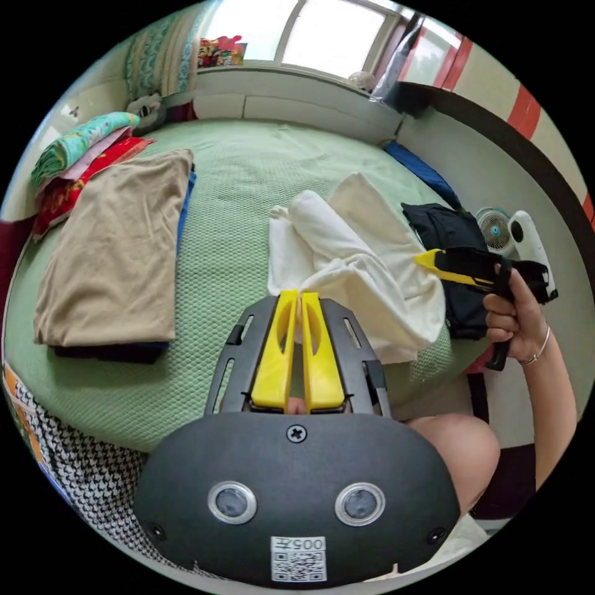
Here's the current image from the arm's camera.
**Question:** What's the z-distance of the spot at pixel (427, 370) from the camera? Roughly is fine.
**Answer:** approximately 26 centimetres

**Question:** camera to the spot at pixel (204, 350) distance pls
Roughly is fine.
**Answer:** approximately 20 centimetres

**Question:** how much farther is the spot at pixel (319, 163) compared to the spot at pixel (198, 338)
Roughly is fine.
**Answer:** approximately 31 centimetres

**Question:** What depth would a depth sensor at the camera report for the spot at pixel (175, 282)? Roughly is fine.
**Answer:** approximately 22 centimetres

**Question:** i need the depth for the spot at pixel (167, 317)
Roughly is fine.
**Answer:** approximately 17 centimetres

